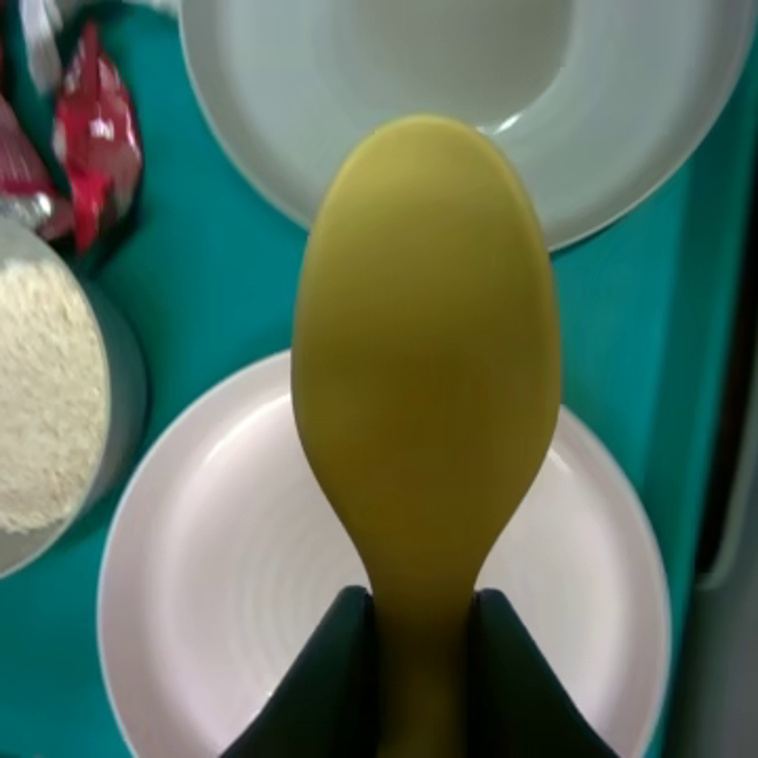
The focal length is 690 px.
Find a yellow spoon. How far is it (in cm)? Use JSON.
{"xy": [428, 350], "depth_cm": 9.2}
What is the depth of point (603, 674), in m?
0.23
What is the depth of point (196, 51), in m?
0.23
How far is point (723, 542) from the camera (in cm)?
21.0
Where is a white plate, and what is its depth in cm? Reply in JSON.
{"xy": [230, 561], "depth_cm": 24.2}
